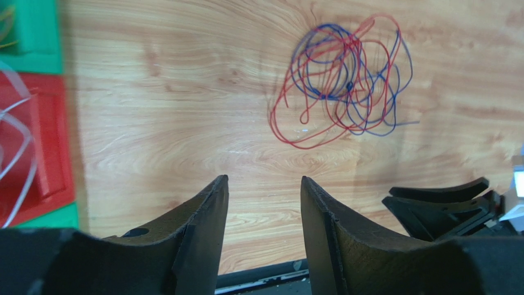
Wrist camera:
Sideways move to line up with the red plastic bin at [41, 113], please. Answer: left: 19.1 centimeters
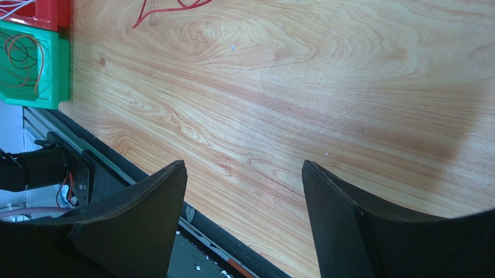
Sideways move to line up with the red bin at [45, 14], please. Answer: left: 29.3 centimeters
